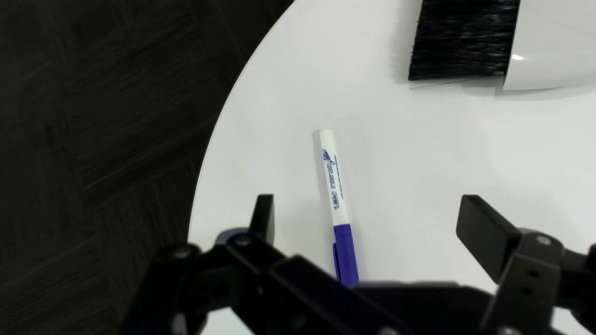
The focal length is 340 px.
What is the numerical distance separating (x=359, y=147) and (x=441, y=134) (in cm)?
5.9

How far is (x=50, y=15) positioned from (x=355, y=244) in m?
1.658

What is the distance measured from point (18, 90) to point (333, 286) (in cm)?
170.0

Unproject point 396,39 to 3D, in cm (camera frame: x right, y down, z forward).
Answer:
(7.5, -10.2, 26.9)

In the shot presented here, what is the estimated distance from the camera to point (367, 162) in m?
0.259

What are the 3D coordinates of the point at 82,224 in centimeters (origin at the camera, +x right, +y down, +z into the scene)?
(-73.5, 19.0, 115.4)

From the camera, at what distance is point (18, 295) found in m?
1.164

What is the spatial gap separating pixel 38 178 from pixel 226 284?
1.448 metres

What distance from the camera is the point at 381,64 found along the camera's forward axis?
0.880ft

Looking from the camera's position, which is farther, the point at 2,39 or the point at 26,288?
the point at 2,39

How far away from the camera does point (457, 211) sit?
0.238 meters

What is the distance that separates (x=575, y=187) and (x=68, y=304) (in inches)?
53.54

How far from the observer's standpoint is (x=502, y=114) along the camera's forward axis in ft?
0.790

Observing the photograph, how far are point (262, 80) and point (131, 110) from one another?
3.484 ft

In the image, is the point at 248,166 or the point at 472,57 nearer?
the point at 472,57

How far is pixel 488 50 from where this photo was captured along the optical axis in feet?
0.773

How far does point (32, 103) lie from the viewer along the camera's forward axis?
51.33 inches

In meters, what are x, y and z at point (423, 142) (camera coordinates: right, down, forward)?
(0.090, -0.020, 0.251)

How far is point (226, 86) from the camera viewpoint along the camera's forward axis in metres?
1.120

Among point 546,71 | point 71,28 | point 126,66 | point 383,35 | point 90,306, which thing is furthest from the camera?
point 71,28

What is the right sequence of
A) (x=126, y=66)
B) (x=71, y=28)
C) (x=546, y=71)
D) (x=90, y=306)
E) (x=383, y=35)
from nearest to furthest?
(x=546, y=71) < (x=383, y=35) < (x=90, y=306) < (x=126, y=66) < (x=71, y=28)

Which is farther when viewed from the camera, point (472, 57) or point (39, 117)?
point (39, 117)

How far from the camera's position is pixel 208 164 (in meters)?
0.290
